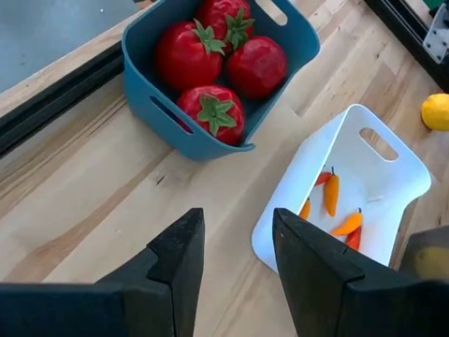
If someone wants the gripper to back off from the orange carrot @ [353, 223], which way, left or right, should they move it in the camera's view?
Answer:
Left
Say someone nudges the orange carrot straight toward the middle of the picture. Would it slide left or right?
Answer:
Left
